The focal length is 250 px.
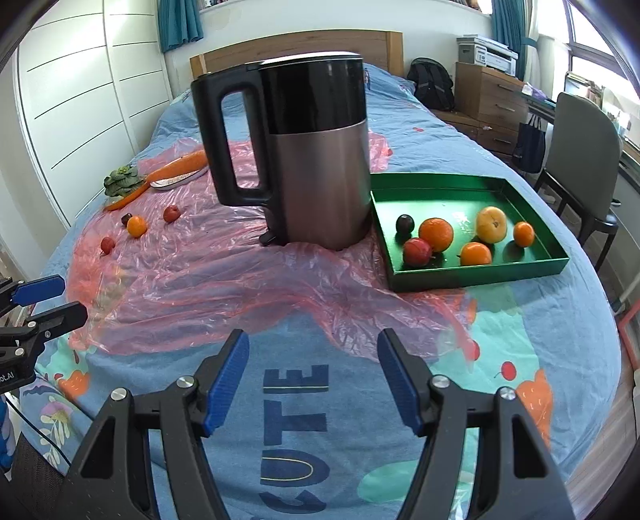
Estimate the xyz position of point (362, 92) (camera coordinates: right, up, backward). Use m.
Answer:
(0.052, 0.183, -0.204)

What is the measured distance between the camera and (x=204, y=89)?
15.6cm

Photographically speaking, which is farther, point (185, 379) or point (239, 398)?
point (239, 398)

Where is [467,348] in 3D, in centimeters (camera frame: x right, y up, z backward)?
(14.9, -7.7, -19.4)

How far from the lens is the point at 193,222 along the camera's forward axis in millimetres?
382

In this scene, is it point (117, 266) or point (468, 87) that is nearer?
point (117, 266)

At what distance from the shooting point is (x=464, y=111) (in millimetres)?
1267

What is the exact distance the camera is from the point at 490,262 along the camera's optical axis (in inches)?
9.20

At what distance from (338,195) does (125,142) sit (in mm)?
1602

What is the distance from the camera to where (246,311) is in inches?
10.02

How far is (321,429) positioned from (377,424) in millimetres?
47

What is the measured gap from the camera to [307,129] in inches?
8.12

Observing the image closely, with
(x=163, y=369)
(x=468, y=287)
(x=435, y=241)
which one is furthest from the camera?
(x=435, y=241)

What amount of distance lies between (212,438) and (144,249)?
0.336 m

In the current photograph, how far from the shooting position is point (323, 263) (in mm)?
279

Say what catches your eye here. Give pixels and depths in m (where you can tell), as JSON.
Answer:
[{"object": "kettle", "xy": [307, 159], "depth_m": 0.230}, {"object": "green tray", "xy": [476, 276], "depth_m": 0.237}, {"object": "blue bedspread", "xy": [539, 320]}]

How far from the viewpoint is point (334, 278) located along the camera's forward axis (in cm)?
26.6

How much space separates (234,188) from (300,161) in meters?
0.073
